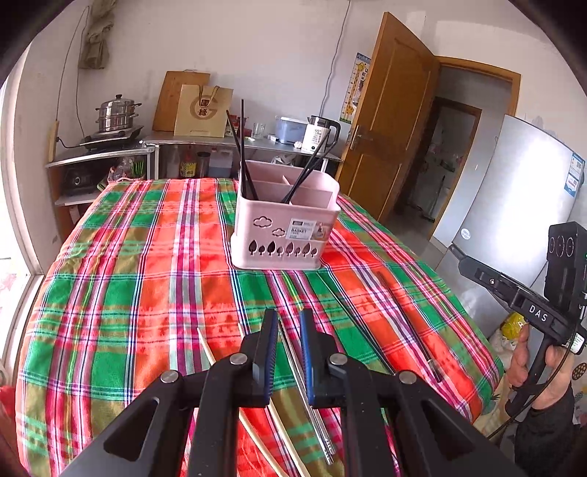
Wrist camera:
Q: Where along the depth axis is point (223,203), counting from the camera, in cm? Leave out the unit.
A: 49.3
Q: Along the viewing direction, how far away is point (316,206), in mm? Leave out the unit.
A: 352
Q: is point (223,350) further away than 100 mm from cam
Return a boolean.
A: True
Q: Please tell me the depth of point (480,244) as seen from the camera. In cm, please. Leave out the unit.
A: 78.2
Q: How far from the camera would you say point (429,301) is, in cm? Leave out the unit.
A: 37.6
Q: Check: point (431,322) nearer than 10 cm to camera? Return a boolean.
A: False
